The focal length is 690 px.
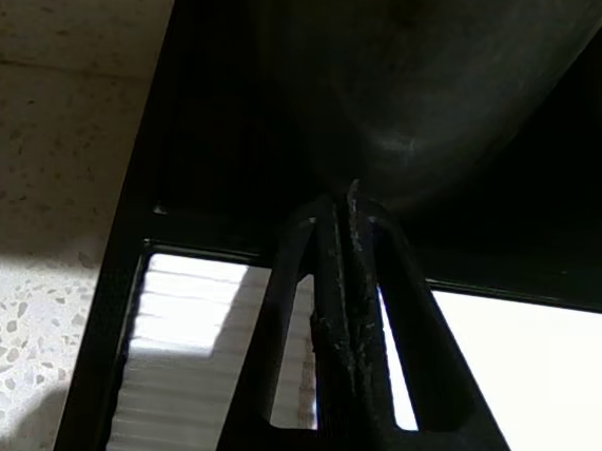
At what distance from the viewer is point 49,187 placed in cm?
22.5

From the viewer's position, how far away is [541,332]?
14.7cm

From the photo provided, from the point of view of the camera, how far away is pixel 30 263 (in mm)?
209

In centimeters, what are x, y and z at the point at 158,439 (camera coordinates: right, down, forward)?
(-2.6, 3.9, 12.2)

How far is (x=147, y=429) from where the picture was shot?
0.402 feet

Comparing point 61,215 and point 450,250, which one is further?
point 61,215

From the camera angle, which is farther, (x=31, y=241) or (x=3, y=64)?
(x=3, y=64)

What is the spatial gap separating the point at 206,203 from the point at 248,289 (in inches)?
0.87

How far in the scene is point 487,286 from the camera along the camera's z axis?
0.152 meters

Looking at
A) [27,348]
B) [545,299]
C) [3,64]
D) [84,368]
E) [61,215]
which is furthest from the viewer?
[3,64]

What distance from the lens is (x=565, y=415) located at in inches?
5.43

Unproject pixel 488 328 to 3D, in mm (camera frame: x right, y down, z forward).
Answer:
(39, 22, 146)

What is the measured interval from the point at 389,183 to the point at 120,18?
0.462ft

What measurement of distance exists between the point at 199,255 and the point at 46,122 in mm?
125

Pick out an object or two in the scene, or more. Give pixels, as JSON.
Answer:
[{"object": "dark cup", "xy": [440, 22]}]

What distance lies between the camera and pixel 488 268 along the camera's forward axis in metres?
0.154

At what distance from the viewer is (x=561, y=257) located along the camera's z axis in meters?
0.158
